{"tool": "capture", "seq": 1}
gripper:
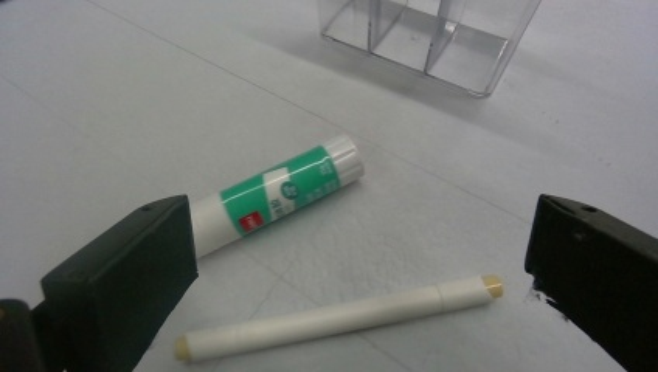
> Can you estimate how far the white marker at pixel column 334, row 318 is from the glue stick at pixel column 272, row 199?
Around 62mm
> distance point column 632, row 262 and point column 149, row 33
Around 310mm
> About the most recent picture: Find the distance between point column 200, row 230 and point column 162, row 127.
Around 95mm
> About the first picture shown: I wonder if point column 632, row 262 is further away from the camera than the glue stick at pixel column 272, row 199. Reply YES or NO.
NO
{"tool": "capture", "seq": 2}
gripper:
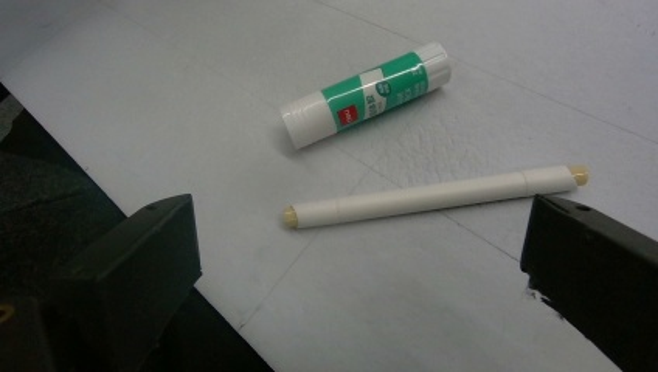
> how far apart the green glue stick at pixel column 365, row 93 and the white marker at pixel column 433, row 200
Around 68mm
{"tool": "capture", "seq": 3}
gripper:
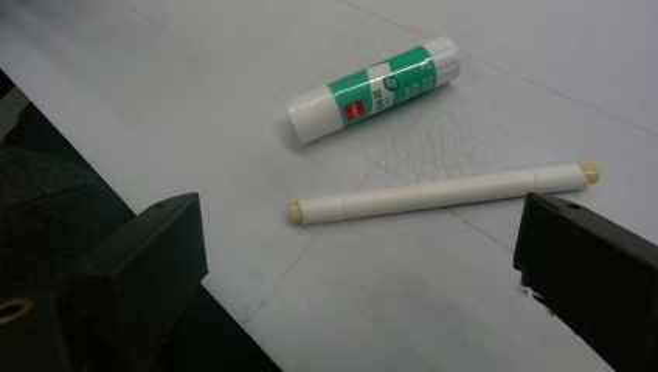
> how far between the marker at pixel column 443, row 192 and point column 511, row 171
Around 41mm
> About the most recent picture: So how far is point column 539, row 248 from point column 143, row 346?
Around 95mm
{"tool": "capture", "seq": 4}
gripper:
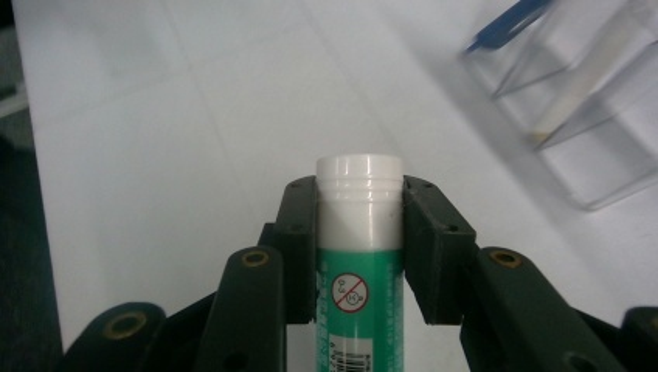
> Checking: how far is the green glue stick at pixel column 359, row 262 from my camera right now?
Around 82mm
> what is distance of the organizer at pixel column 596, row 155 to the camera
Around 192mm
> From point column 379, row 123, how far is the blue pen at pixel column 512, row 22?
Around 91mm
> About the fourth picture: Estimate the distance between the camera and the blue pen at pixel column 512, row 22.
Around 187mm
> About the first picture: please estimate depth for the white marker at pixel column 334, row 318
Around 150mm
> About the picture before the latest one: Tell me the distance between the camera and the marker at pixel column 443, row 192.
Around 165mm
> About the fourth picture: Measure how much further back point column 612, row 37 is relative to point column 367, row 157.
Around 40mm
